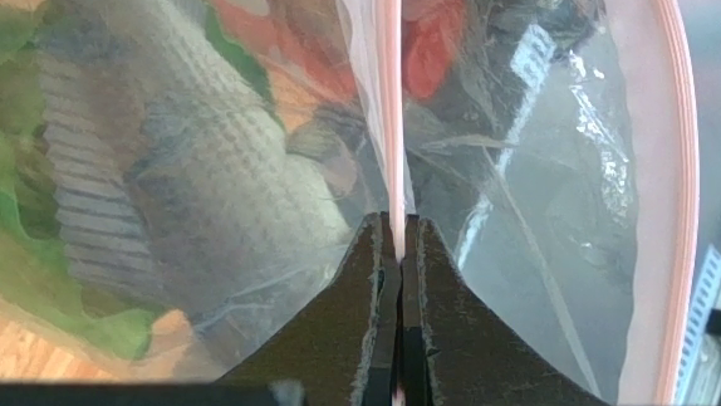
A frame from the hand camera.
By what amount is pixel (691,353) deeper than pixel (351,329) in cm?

About 72.9 centimeters.

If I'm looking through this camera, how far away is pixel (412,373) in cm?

Roughly 8.1 centimeters from the viewpoint.

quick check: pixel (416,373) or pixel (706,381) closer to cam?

Pixel (416,373), I think.

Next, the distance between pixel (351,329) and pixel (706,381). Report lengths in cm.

Around 85.7 centimeters.

